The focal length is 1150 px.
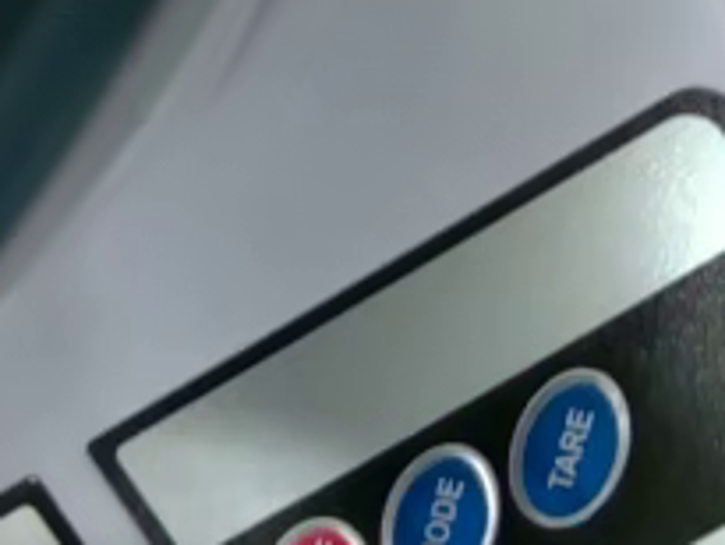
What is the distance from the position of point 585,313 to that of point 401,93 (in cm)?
2.7

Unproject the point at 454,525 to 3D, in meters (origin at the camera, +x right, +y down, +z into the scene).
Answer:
(0.009, 0.025, 0.112)

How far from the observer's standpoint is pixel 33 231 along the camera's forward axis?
0.11 m

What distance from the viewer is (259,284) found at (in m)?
0.11

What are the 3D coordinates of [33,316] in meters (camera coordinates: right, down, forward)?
(-0.031, 0.004, 0.109)

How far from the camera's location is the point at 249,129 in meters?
0.11

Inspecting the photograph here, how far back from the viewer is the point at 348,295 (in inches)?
4.30

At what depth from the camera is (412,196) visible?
0.11 metres

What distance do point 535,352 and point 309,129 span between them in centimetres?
3.0

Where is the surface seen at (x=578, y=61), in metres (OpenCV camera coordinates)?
(0.020, -0.019, 0.107)

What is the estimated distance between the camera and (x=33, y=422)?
0.362 ft

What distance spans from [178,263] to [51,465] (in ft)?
0.08

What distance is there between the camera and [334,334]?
0.359 ft

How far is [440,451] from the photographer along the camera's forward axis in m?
0.11

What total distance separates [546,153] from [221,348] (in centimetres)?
3.6

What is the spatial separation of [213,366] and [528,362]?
0.099 ft

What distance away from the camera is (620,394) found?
0.11m
